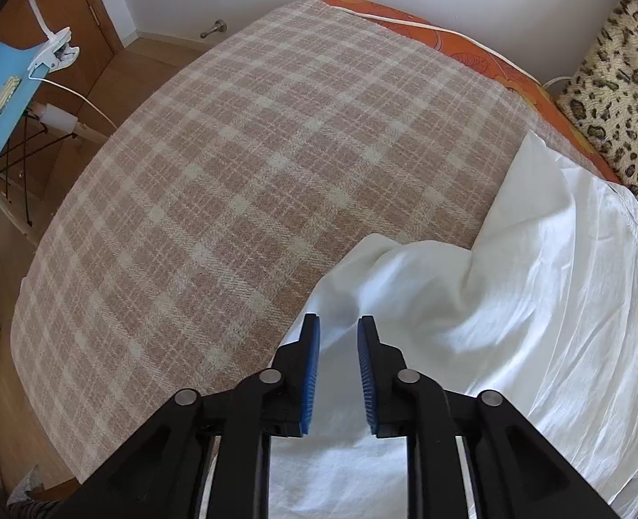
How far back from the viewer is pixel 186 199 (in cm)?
17.4

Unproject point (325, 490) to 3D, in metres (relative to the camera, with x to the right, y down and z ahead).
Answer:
(0.002, 0.129, 0.114)

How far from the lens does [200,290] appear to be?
158 mm

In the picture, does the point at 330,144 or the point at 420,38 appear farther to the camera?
the point at 420,38

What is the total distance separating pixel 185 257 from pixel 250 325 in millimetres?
62

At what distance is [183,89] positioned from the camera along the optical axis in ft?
0.677

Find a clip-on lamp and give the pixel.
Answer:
(51,53)

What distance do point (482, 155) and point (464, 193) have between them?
4.5 centimetres

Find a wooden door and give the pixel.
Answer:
(70,11)

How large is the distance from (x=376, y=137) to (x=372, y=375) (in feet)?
0.531

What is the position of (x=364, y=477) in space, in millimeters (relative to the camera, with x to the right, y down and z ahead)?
(23, 120, 115)

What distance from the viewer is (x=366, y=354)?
9.2 centimetres

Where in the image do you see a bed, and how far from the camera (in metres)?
[226,158], 0.180 metres

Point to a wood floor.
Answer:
(123, 69)

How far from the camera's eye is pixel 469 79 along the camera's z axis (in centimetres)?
20.3

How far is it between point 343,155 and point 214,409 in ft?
0.542

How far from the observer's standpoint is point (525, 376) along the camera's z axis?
0.116 metres

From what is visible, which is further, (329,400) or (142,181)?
(142,181)

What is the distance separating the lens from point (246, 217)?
0.551 feet

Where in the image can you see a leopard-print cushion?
(633, 105)

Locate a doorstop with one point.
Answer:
(213, 28)

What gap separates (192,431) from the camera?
0.057 metres

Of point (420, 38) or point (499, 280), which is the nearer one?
point (499, 280)
